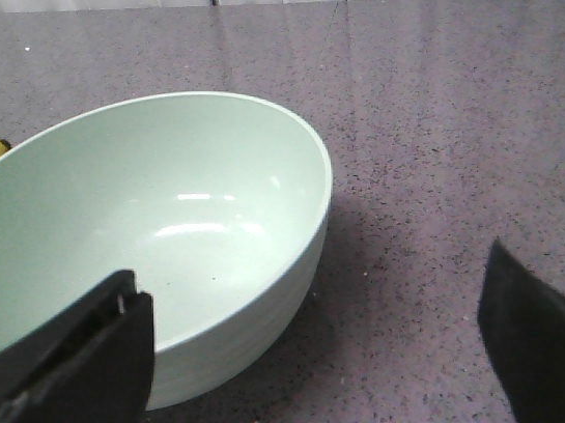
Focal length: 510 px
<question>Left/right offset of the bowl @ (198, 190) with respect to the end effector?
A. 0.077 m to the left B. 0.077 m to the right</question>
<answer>A</answer>
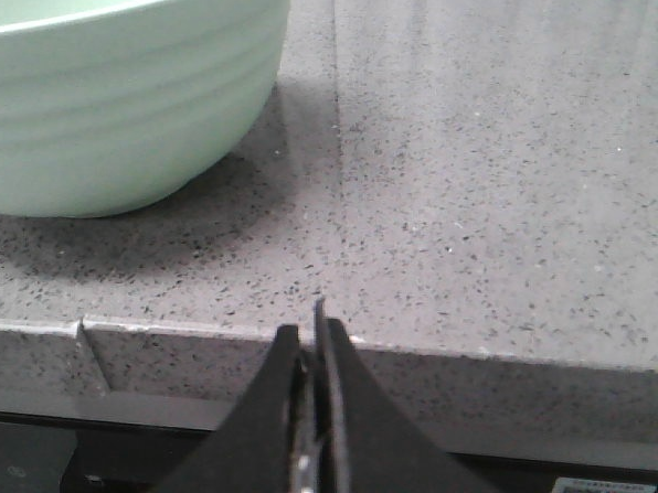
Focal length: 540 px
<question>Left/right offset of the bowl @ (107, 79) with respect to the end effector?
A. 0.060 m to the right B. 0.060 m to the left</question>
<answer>B</answer>
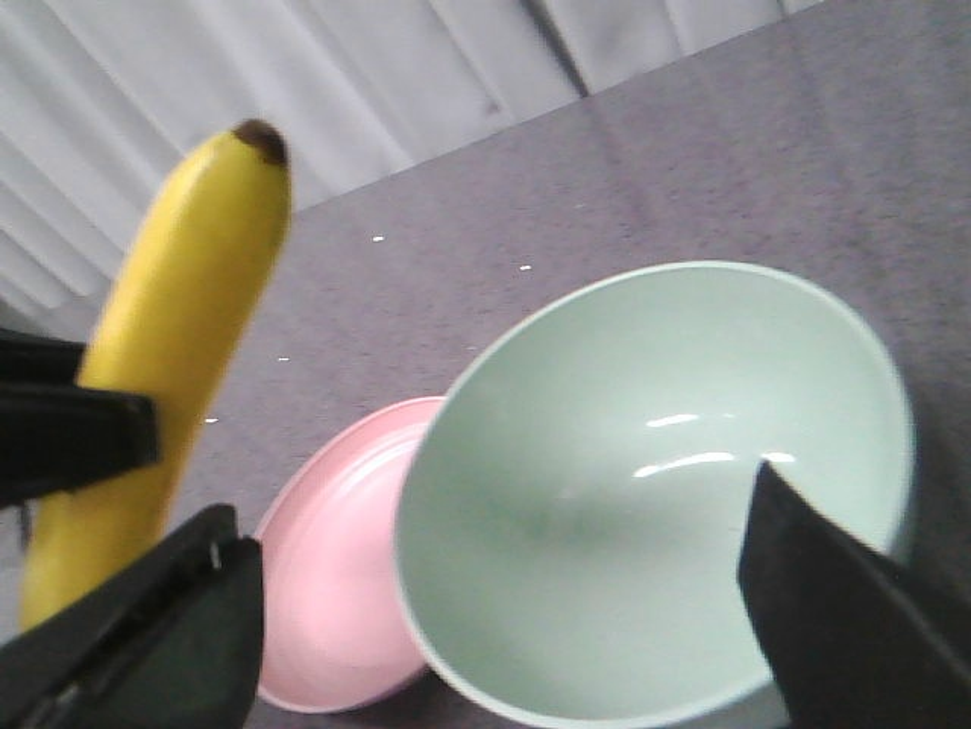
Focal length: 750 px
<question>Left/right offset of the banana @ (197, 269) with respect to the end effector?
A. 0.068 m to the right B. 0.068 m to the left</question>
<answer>B</answer>
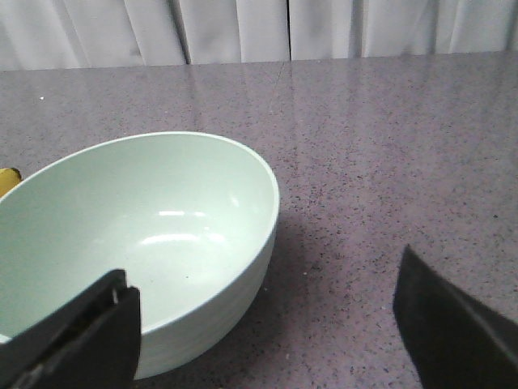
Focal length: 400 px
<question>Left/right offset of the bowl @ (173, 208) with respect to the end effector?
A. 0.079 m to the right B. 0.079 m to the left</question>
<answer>B</answer>
